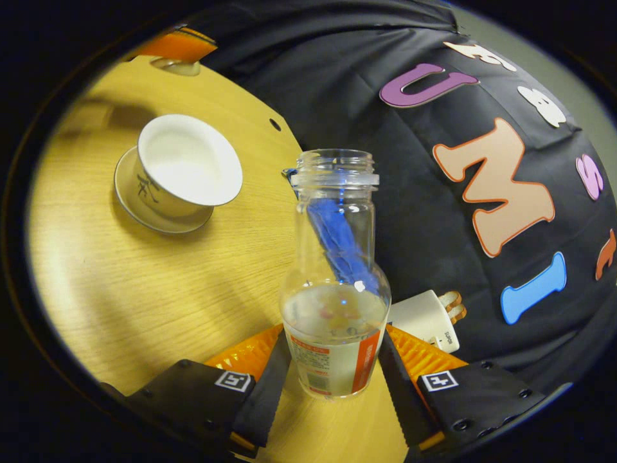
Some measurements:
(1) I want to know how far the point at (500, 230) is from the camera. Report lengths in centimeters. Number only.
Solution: 31.9
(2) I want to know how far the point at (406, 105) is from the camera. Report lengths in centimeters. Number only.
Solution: 36.2
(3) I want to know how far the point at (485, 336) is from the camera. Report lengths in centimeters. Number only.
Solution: 33.4
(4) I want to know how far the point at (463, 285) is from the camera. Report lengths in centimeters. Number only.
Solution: 37.7
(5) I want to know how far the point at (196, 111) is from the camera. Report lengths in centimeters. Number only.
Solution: 24.3
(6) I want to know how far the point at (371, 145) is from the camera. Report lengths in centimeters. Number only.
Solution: 45.5
